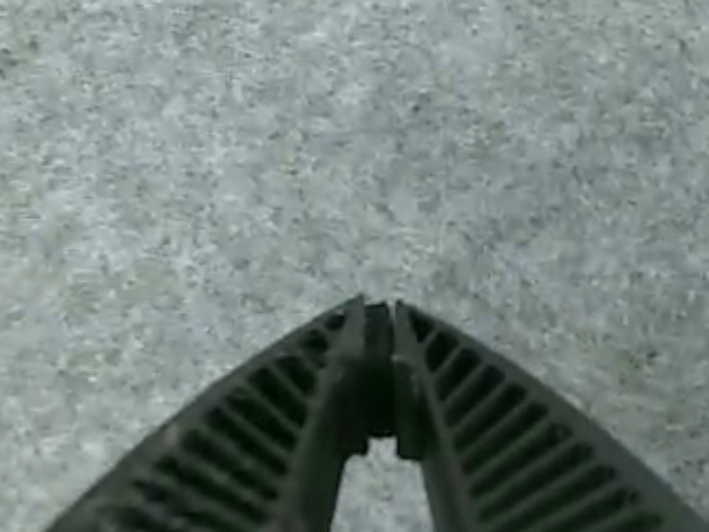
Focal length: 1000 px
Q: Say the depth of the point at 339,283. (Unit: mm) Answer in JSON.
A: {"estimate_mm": 186}
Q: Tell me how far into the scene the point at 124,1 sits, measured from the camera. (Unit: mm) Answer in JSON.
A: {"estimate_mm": 210}
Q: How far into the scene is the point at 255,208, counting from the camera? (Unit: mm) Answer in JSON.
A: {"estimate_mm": 193}
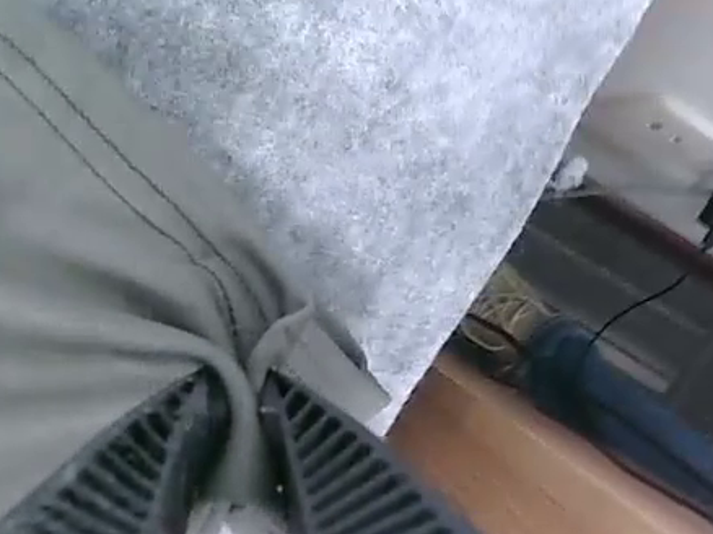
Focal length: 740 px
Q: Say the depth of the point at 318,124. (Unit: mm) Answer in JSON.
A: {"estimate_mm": 219}
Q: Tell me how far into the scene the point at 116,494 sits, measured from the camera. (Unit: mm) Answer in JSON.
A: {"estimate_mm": 84}
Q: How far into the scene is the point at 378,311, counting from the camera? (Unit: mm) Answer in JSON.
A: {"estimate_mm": 233}
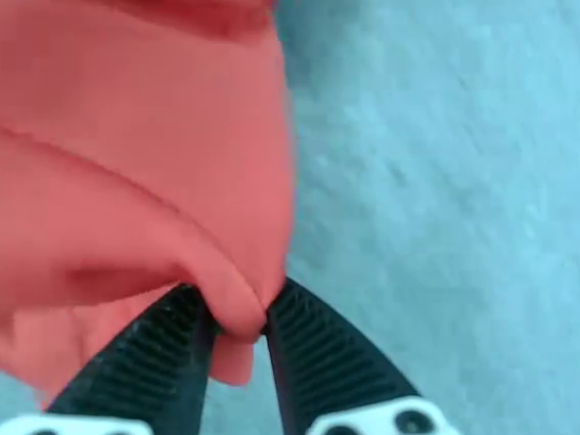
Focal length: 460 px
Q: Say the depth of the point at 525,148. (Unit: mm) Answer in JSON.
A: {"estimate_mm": 227}
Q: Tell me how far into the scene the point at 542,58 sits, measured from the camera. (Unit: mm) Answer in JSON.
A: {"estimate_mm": 226}
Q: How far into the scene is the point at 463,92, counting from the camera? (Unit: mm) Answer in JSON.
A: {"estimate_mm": 215}
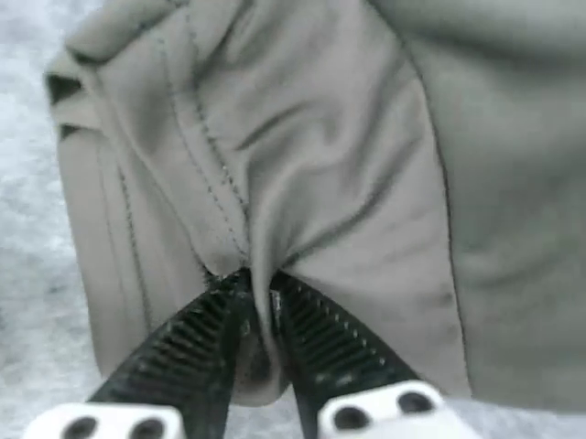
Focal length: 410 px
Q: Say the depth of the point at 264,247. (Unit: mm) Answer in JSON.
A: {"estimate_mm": 112}
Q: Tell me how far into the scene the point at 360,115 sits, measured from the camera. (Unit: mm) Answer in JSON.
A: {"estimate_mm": 103}
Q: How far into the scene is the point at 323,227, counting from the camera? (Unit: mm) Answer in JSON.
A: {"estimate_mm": 114}
